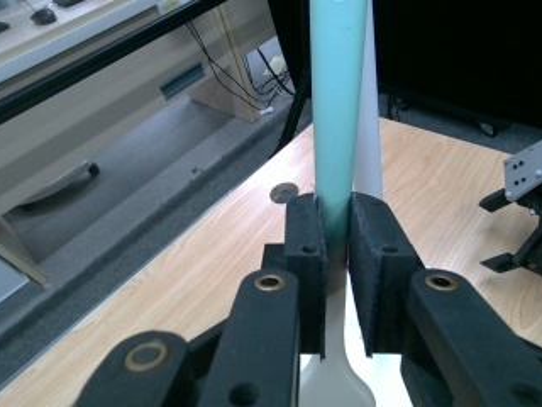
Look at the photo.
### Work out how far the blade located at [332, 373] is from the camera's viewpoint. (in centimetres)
About 15.0 cm.

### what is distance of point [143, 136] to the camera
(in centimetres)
About 196.7 cm.

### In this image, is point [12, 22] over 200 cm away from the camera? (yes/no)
No.

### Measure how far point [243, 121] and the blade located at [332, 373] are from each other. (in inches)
About 68.8 in.

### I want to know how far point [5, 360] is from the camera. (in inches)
About 48.8 in.

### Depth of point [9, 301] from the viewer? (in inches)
About 55.1 in.

